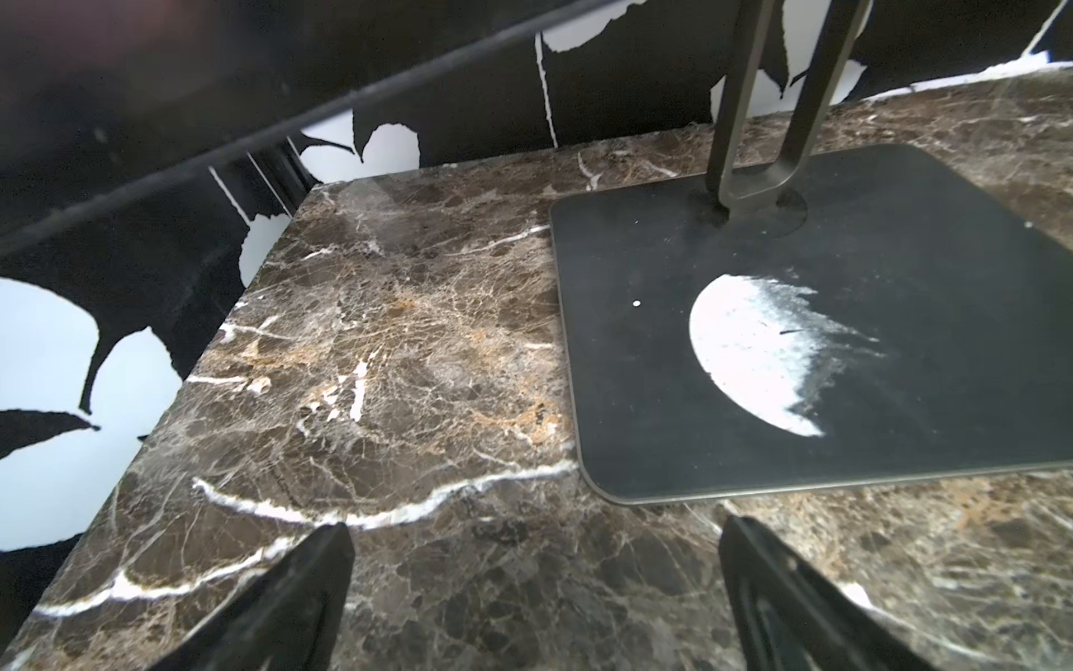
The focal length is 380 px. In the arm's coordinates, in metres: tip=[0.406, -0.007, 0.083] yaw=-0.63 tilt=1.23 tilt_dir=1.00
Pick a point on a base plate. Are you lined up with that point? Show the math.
Base plate: pixel (869, 355)
Going straight down, the gripper lands at: (555, 594)
Offset right in the image ≈ 0.150 m
Offset up in the image ≈ 0.080 m
Image right, in the arm's axes = (cos(yaw), sin(yaw)) = (cos(-0.63), sin(-0.63)) = (0.808, -0.589)
Image up, in the arm's axes = (-sin(yaw), cos(yaw)) = (0.589, 0.808)
Move = offset right × image right + offset up × image up = 0.150 × (0.808, -0.589) + 0.080 × (0.589, 0.808) = (0.168, -0.024) m
New position = tip + move = (0.406, -0.007) + (0.168, -0.024) = (0.574, -0.031) m
Length of the move = √(0.168² + (-0.024)²) = 0.170 m
Lined up (within 0.02 m)? 0.170 ≥ 0.02, so no
